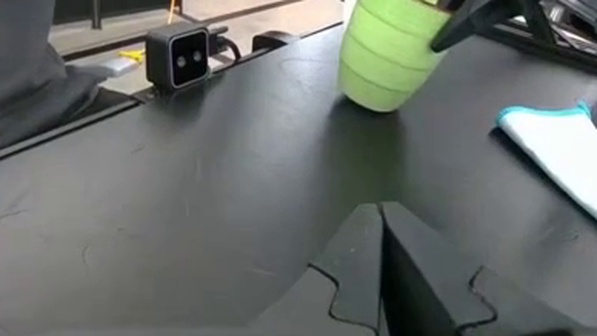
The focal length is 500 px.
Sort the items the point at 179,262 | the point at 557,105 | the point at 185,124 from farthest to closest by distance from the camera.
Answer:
the point at 557,105
the point at 185,124
the point at 179,262

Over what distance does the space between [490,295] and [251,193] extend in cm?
27.2

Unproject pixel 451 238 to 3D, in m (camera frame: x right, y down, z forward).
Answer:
(0.099, 0.045, 0.317)

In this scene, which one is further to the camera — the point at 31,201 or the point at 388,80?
the point at 388,80

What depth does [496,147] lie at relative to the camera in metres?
0.421

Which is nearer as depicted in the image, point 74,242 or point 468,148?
point 74,242

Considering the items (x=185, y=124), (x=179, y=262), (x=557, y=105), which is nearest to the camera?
(x=179, y=262)

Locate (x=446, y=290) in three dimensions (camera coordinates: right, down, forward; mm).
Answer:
(19, 16, 65)

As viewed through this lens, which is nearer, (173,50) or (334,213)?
(334,213)

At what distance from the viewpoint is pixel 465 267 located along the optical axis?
71 millimetres

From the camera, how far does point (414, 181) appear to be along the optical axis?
36.4cm

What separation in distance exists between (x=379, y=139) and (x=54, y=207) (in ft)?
0.780

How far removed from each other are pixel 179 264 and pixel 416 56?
0.782 ft

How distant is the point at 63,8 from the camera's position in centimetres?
240.2

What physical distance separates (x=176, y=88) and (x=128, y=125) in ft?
0.199

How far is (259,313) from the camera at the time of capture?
0.253 m

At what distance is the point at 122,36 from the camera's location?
98.09 inches

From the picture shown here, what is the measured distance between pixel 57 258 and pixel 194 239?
0.227ft

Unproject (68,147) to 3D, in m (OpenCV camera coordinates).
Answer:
(-0.155, -0.014, 0.345)

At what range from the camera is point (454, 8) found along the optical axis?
14.76 inches

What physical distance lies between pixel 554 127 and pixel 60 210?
0.391 m

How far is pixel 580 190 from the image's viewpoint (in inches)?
14.44

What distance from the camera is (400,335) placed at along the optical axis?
0.274 feet
